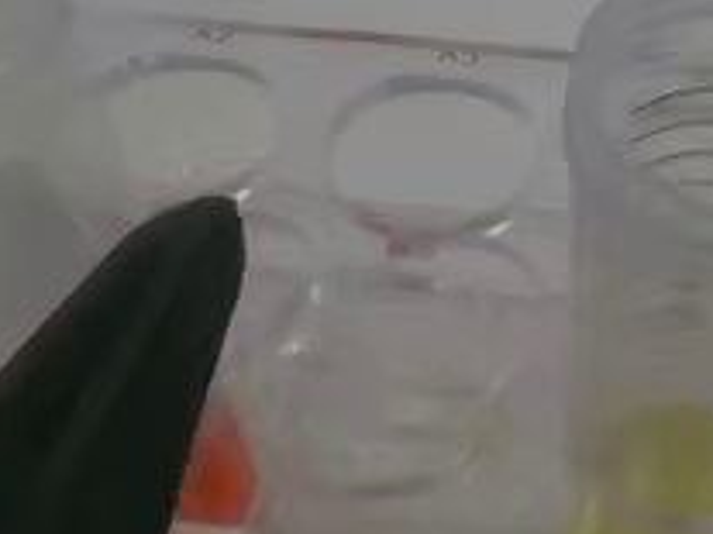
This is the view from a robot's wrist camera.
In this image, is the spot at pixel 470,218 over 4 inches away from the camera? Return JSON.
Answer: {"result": true}
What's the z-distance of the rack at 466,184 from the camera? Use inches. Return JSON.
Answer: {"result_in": 9.7}
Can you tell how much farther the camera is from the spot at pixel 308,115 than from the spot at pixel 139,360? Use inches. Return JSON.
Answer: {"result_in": 6.6}
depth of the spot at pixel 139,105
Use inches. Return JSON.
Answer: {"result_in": 11.1}
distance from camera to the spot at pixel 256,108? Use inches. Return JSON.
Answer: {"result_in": 10.8}
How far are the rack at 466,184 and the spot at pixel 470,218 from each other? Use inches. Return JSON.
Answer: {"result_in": 0.4}
